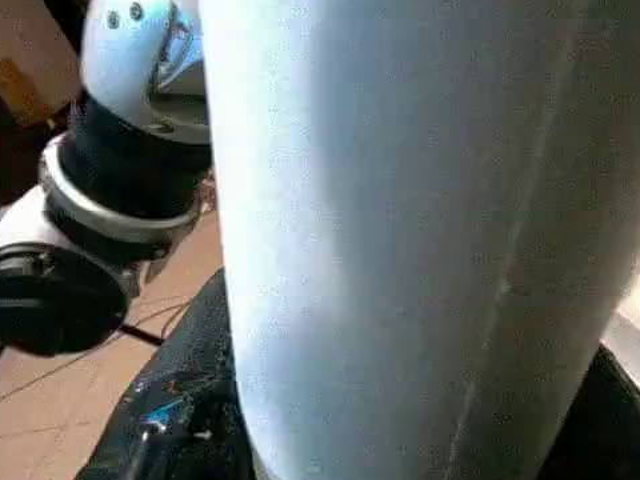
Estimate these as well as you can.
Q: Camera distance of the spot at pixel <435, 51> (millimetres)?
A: 38 mm
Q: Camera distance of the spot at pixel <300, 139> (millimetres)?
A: 45 mm
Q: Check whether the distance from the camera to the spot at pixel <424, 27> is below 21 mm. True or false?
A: false
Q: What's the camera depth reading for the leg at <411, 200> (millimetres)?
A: 44 mm
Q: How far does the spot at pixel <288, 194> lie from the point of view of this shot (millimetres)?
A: 48 mm
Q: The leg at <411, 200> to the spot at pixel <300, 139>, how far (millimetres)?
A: 11 mm
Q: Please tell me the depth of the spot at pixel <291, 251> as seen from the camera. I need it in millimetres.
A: 51 mm
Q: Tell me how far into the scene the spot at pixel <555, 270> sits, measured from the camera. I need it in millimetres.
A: 48 mm
